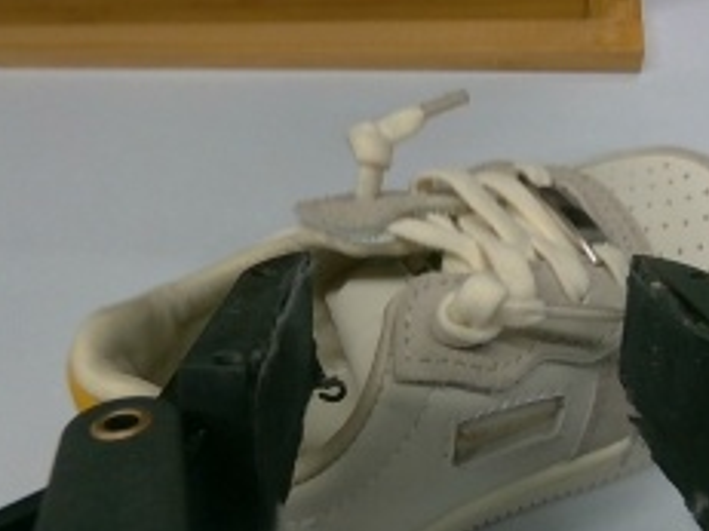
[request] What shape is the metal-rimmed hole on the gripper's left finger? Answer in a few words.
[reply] Round, like a ring
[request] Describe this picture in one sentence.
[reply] A cream lace-up shoe lies on a pale surface between the two dark fingers of a gripper, with the edge of a wooden object behind it.
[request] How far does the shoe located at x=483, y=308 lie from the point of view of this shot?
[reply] About 0.111 meters.
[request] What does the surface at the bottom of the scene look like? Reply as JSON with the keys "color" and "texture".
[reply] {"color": "pale grey-white", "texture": "smooth"}
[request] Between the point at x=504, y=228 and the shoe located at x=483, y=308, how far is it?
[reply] About 0.025 meters.
